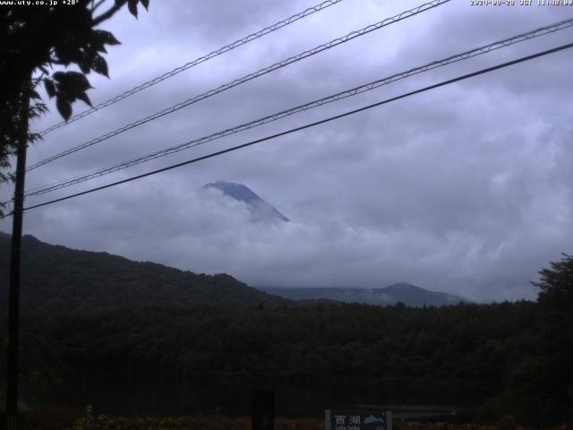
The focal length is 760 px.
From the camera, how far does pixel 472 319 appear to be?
7606 centimetres

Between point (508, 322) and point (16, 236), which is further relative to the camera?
point (508, 322)

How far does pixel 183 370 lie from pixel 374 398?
25.5 meters

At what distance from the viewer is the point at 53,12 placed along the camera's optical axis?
4.02 metres

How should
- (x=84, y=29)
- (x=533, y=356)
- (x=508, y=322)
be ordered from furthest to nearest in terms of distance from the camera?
(x=508, y=322) → (x=533, y=356) → (x=84, y=29)

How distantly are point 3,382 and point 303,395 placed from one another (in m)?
34.6

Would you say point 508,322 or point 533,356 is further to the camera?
point 508,322

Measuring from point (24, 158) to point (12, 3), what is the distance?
1385 centimetres

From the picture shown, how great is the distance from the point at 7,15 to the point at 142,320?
7714 centimetres

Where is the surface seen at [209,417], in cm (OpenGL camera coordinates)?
(-235, -622, -2331)

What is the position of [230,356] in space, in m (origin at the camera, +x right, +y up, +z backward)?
(-5.56, -14.09, -75.50)

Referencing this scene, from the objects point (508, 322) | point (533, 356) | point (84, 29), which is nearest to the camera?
point (84, 29)

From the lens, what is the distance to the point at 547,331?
112 feet

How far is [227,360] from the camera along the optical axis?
2955 inches

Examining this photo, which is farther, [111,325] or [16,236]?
[111,325]

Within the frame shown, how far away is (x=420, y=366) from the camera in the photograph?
71062mm

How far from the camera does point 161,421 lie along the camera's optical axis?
65.8ft

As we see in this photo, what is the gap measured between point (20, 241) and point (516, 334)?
5765cm

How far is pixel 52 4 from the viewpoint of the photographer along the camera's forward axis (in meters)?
4.32

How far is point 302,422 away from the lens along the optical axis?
20609 mm

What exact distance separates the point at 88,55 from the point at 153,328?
75.6 metres

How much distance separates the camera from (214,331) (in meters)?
79.4

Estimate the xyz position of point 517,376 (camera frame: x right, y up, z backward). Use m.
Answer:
(10.55, -7.39, -34.78)
